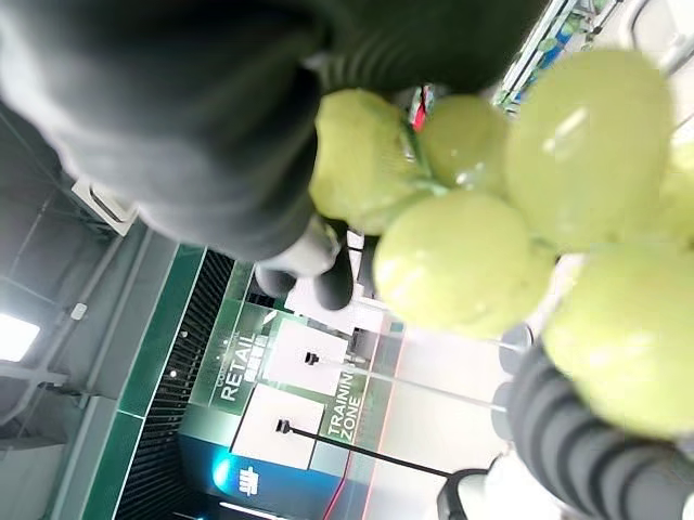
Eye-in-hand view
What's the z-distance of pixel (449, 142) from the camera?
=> 9.1 centimeters
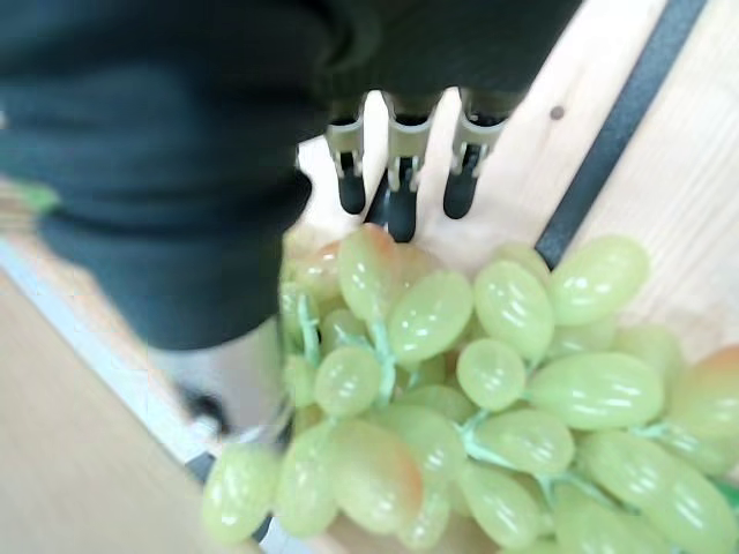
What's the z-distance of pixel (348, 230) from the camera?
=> 18.0 centimeters
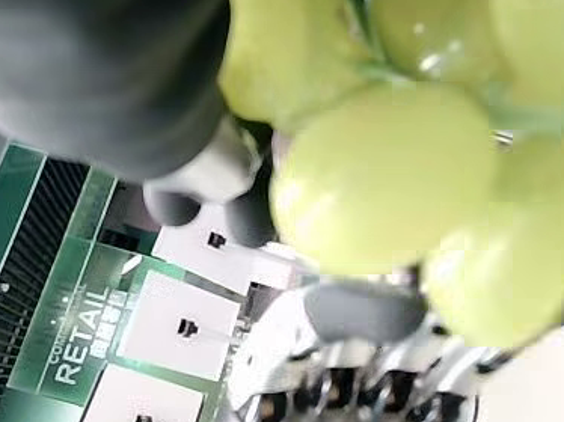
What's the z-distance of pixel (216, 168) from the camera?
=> 9.9 centimeters
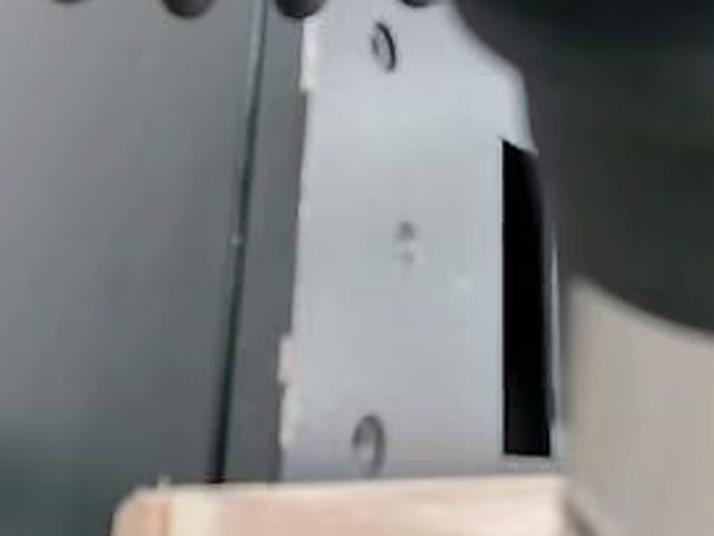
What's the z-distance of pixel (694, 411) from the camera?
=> 6.6 centimeters
